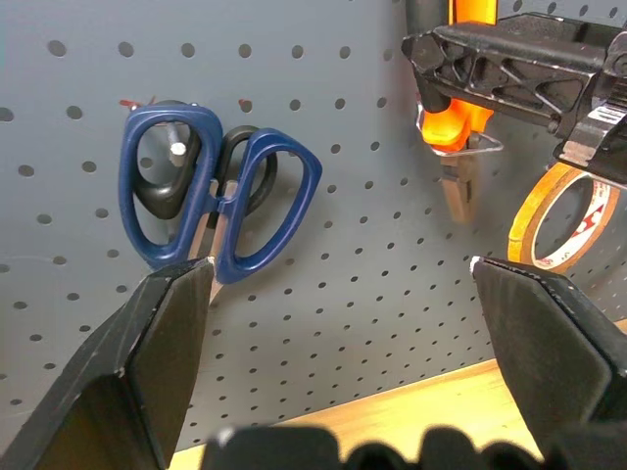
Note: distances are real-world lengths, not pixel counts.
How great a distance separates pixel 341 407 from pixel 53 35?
1.076ft

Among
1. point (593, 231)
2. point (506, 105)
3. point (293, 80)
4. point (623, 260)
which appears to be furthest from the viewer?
point (623, 260)

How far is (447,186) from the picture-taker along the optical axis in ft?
0.717

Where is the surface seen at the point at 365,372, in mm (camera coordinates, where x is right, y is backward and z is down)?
(45, -331, 117)

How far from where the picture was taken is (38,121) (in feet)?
0.517

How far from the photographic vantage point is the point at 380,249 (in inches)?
10.23

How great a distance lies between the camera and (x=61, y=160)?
16.7cm

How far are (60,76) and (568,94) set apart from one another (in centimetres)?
18.5

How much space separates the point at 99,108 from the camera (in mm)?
161

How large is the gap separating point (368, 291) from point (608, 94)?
18.9 centimetres

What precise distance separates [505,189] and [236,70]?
19.8cm

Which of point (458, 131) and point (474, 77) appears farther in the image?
point (458, 131)

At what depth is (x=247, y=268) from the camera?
188mm

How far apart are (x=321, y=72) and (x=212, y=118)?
0.219 feet

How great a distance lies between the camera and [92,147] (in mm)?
168

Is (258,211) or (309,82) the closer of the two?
(309,82)

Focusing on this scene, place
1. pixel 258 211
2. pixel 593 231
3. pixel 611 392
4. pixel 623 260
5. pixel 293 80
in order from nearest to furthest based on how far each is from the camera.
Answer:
1. pixel 611 392
2. pixel 293 80
3. pixel 258 211
4. pixel 593 231
5. pixel 623 260

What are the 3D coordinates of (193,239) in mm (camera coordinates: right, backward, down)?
(-52, -168, 1)

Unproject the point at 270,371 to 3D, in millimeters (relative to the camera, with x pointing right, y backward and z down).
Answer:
(-32, -290, 102)

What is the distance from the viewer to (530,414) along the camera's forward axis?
0.082 metres

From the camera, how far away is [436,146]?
192 mm

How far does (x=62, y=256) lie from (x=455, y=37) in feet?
0.665

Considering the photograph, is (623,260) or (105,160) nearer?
(105,160)
